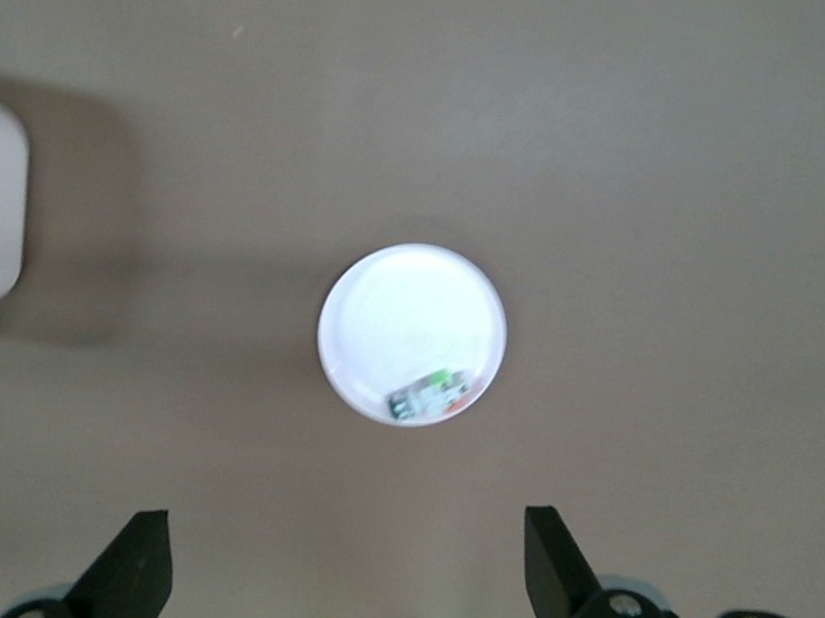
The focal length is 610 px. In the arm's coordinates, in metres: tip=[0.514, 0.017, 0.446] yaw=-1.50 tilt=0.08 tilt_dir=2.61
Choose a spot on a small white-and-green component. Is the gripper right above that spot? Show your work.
Small white-and-green component: pixel (429, 386)
Spot straight below the gripper: (392, 279)
Error right in the image ≈ 0.037 m
Error up in the image ≈ -0.106 m
Image right, in the arm's axes = (cos(yaw), sin(yaw)) = (cos(-1.50), sin(-1.50)) = (0.071, -0.997)
Image up, in the arm's axes = (-sin(yaw), cos(yaw)) = (0.997, 0.071)
Move = error right * image right + error up * image up = 0.037 * (0.071, -0.997) + (-0.106) * (0.997, 0.071) = (-0.103, -0.044) m
New position = tip + move = (0.514, 0.017) + (-0.103, -0.044) = (0.411, -0.027) m
Distance to move = sqrt((-0.103)^2 + (-0.044)^2) = 0.112 m
Lined up (within 0.02 m)? 0.112 >= 0.02, so no
